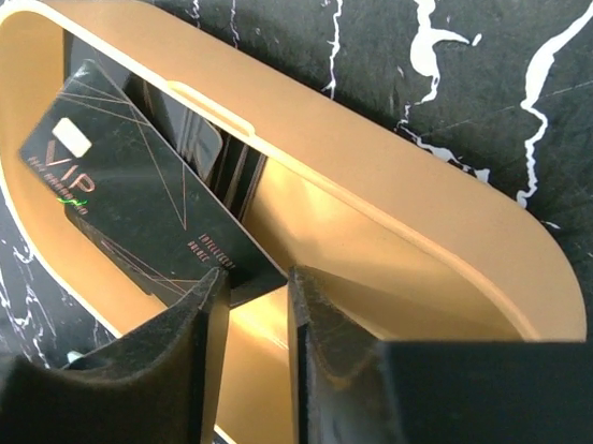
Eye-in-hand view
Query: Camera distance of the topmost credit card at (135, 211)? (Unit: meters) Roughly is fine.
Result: 0.15
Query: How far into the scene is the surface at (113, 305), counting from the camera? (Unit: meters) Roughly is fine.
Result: 0.17
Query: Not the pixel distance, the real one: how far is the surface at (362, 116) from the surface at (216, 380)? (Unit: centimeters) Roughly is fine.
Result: 8
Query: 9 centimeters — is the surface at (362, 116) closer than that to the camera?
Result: no
